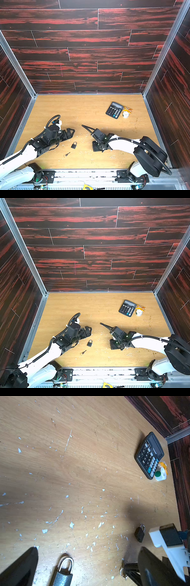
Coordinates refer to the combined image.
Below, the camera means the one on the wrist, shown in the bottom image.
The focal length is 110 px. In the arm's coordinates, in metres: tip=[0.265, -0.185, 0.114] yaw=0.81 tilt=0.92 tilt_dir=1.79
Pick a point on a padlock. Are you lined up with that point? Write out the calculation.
Padlock: at (63, 573)
Going straight down, the gripper lands at: (47, 539)
Offset right in the picture ≈ 0.027 m
Offset up in the picture ≈ -0.050 m
Picture right, in the arm's axes = (cos(yaw), sin(yaw)) = (cos(0.81), sin(0.81)) = (0.689, 0.724)
Picture up, in the arm's axes = (-sin(yaw), cos(yaw)) = (-0.724, 0.689)
Move = offset right * picture right + offset up * picture up = 0.027 * (0.689, 0.724) + (-0.050) * (-0.724, 0.689) = (0.055, -0.015) m
New position = tip + move = (0.265, -0.185) + (0.055, -0.015) = (0.320, -0.200) m
Distance to move = sqrt(0.055^2 + (-0.015)^2) = 0.057 m
Lined up (within 0.02 m)? 0.057 >= 0.02, so no
